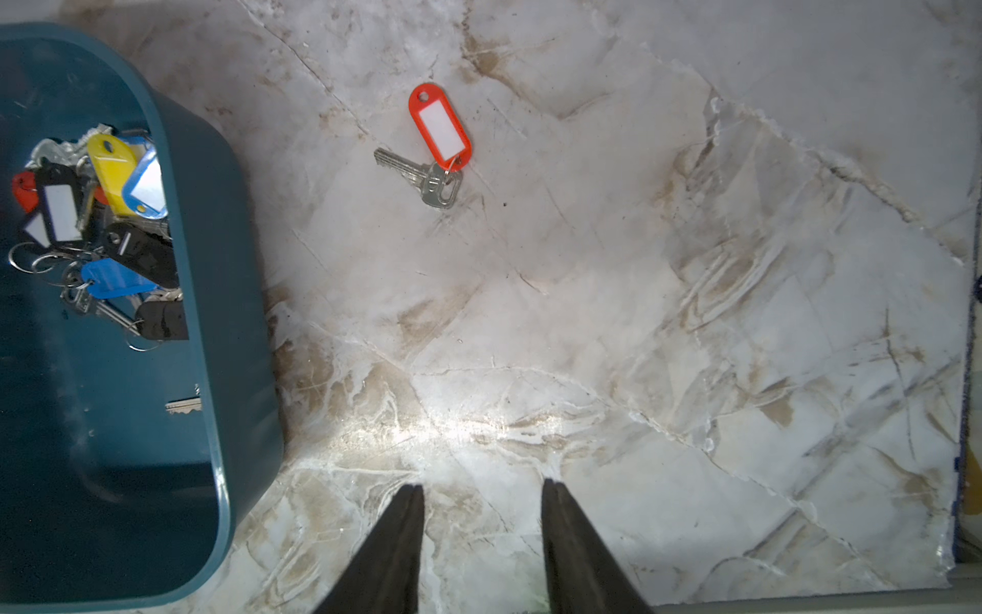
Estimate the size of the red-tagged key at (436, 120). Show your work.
True span ~ 4.9 cm
Opposite edges: (418, 86), (461, 167)
Apparent span = sqrt((461 - 418)**2 + (167 - 86)**2) = 92 px
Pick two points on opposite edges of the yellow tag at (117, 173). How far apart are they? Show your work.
True span ~ 2.3 cm
Opposite edges: (99, 181), (136, 166)
Apparent span = sqrt((136 - 99)**2 + (181 - 166)**2) = 40 px
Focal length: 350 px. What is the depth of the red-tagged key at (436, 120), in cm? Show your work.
Depth = focal length * true span / apparent span = 350 * 4.9 / 92 = 18.6 cm
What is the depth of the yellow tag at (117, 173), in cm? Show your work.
Depth = focal length * true span / apparent span = 350 * 2.3 / 40 = 20.1 cm
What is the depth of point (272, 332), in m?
0.217
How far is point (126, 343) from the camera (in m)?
0.218
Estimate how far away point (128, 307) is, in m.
0.215
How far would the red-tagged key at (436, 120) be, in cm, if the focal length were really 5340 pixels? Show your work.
Depth = focal length * true span / apparent span = 5340 * 4.9 / 92 = 284.4 cm
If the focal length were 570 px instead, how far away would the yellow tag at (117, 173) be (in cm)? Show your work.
Depth = focal length * true span / apparent span = 570 * 2.3 / 40 = 32.8 cm
